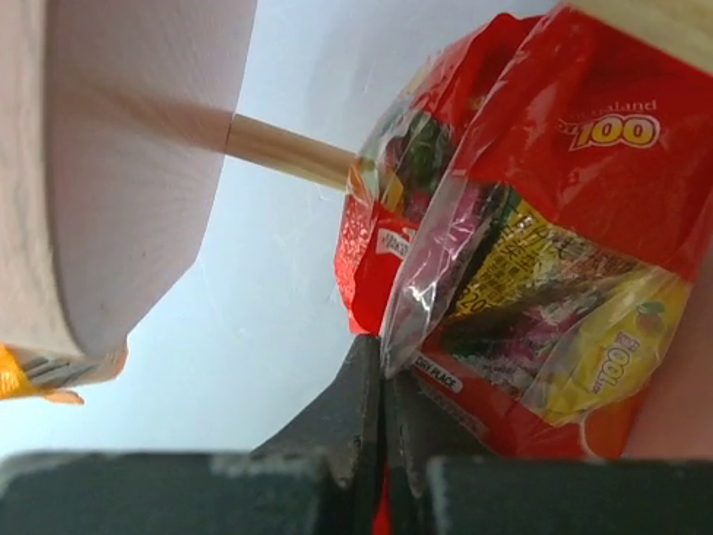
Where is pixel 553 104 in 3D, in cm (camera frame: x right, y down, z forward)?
(4.8, -4.0, 13.8)

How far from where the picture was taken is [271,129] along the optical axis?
0.405 metres

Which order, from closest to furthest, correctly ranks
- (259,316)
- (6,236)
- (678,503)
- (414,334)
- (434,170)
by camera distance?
(678,503) → (6,236) → (414,334) → (434,170) → (259,316)

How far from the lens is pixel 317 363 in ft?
2.027

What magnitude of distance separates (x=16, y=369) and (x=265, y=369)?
450mm

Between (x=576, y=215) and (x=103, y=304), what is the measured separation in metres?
0.103

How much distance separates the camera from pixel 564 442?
140 millimetres

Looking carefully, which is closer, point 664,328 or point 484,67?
point 664,328

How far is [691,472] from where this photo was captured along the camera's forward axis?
0.104 ft

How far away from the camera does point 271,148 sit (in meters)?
0.403

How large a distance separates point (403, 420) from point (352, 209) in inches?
10.35

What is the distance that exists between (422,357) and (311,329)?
1.548 feet

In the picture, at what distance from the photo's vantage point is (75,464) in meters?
0.035

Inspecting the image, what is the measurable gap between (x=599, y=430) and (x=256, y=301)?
47.2 cm

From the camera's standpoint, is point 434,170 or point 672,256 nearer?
point 672,256

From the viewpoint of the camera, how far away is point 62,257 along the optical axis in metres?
0.073

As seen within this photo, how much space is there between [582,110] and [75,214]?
117 millimetres

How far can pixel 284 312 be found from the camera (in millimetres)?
593

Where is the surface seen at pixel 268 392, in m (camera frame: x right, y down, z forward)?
(-0.096, 0.136, 0.627)

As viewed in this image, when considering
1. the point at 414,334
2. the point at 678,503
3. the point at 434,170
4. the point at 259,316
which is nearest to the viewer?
the point at 678,503

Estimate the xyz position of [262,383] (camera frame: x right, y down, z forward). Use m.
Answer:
(-0.101, 0.126, 0.622)

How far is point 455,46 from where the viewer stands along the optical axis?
0.289 m

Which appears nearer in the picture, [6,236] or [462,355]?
[6,236]
